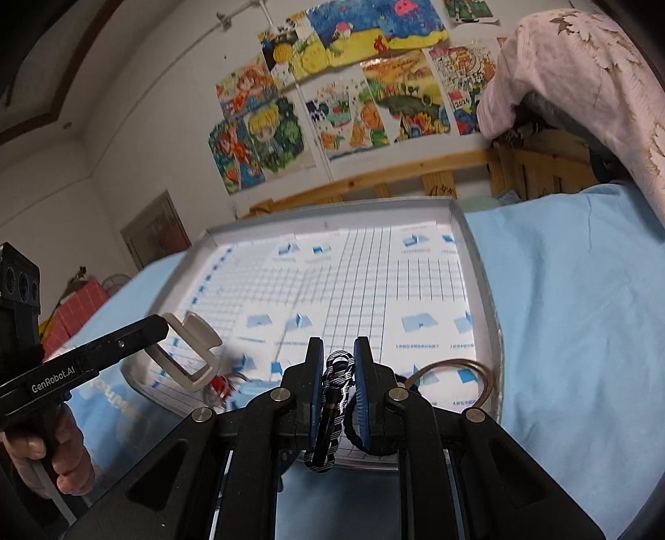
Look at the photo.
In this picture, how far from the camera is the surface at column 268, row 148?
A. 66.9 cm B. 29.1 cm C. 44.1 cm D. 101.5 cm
D. 101.5 cm

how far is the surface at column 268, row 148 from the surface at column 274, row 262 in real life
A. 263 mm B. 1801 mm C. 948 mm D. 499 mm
C. 948 mm

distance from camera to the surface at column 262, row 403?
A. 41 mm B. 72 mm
B. 72 mm

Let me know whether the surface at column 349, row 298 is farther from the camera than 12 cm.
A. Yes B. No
A. Yes

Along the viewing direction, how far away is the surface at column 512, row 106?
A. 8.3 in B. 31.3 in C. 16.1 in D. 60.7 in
C. 16.1 in

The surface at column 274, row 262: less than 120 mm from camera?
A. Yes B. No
B. No

